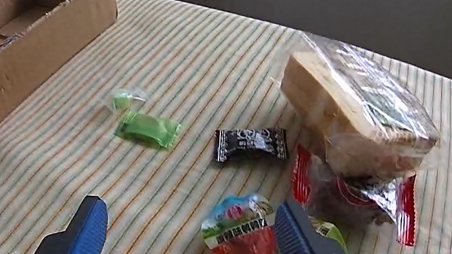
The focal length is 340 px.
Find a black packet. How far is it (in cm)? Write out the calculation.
Location: (250, 144)
Edge pixels: (214, 146), (287, 144)
Size in the image = √((287 − 214)² + (146 − 144)²) = 73 px
Real size ≈ 5.1 cm
Distance = focal length × real size ÷ size in the image = 340 × 5.1 ÷ 73 = 23.8 cm
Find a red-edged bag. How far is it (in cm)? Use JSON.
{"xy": [352, 195], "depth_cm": 17.3}
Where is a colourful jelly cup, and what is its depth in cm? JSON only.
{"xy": [239, 236], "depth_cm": 17.6}
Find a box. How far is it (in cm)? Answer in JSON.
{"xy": [30, 56], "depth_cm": 27.7}
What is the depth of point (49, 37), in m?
0.290
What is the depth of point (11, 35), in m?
0.379
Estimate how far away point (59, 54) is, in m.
0.314
